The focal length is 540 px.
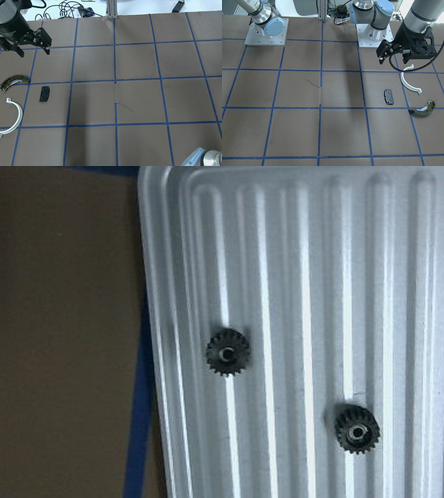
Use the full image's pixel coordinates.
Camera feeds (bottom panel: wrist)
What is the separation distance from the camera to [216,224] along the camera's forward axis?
0.258 meters

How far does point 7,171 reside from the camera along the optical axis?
0.862ft

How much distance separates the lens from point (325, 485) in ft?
0.927

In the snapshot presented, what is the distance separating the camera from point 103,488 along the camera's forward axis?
29.6cm

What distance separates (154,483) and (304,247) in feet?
0.483

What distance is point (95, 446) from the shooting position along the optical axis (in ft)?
0.953

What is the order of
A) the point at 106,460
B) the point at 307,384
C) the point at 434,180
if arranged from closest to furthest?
the point at 434,180, the point at 307,384, the point at 106,460

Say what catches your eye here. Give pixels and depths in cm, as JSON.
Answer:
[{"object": "bearing gear", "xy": [354, 429], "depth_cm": 26.8}, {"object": "tray", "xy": [165, 201], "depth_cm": 25.7}]

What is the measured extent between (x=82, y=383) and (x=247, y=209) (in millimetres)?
121

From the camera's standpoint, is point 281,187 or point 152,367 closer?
point 281,187

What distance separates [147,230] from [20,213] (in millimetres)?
64

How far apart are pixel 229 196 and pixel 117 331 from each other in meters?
0.086

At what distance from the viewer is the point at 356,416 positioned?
10.37 inches

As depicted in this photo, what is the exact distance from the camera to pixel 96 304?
0.897 feet

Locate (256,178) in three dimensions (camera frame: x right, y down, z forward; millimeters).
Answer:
(16, -71, 252)

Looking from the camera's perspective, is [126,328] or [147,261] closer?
[147,261]

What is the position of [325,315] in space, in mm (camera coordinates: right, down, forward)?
(51, -8, 263)

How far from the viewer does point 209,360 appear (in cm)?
25.9
